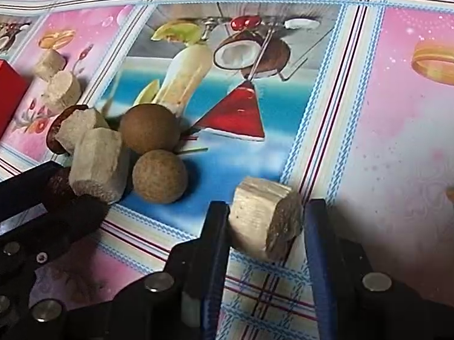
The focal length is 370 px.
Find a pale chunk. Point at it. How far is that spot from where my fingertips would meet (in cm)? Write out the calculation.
Where the fingertips would meet: at (267, 222), depth ≈ 12.9 cm
Pale chunk: at (266, 226), depth ≈ 10.7 cm
Forward = object depth - fingertip depth = 10.7 - 12.9 = -2.2 cm
Right of the fingertips ≈ 0.0 cm
Down from the fingertips ≈ -0.5 cm
Straight-line distance = √(forward² + right² + down²) = √((-2.2)² + 0.0² + (-0.5)²) = 2.3 cm
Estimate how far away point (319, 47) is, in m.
0.168
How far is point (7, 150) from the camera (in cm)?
20.9
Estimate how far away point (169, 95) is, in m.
0.182
